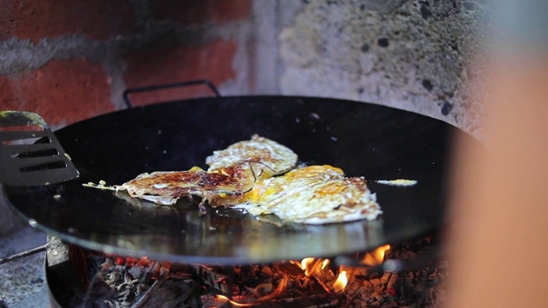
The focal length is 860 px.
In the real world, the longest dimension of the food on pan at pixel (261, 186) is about 265 millimetres.
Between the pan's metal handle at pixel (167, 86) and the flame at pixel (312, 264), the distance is 340 millimetres.
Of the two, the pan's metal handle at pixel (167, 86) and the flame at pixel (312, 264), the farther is the pan's metal handle.
